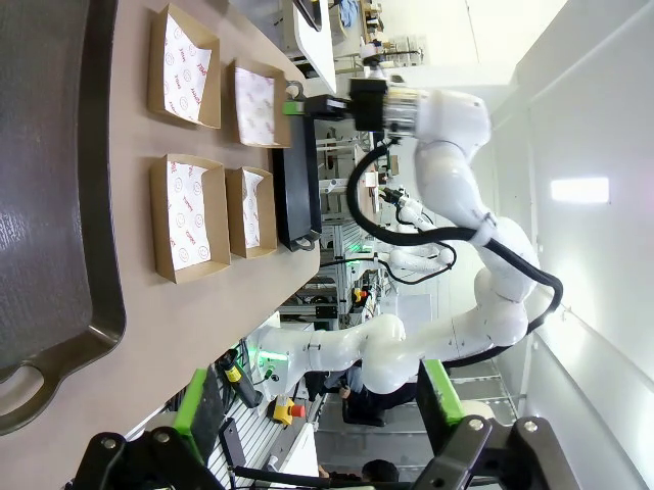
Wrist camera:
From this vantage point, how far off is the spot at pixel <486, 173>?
454.7cm, roughly.

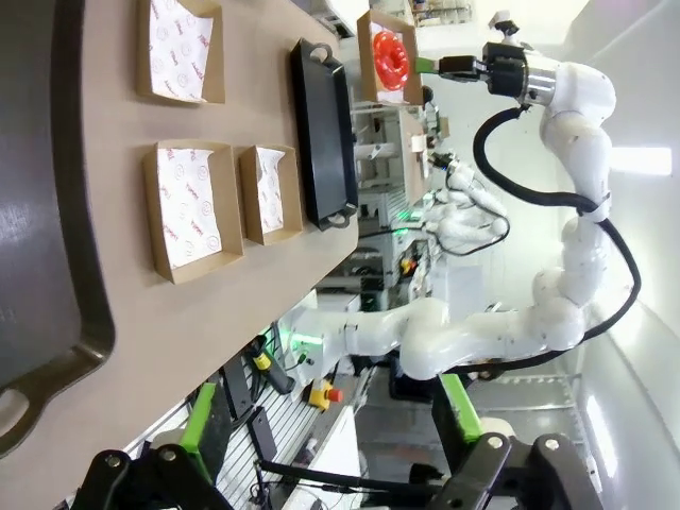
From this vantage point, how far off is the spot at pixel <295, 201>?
64.0cm, roughly.

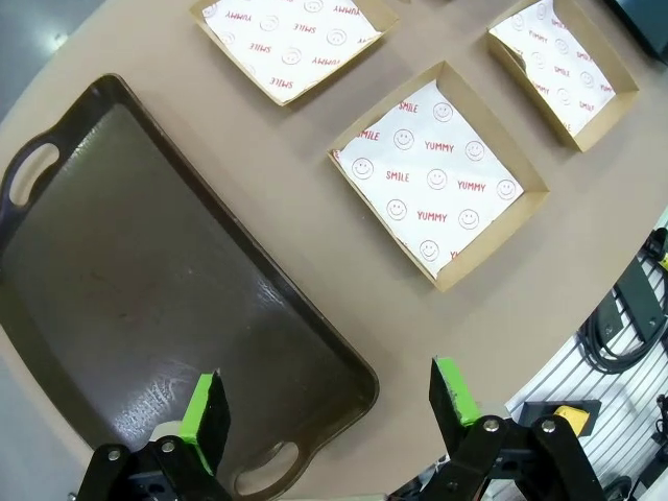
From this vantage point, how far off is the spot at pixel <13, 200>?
30.0cm, roughly.

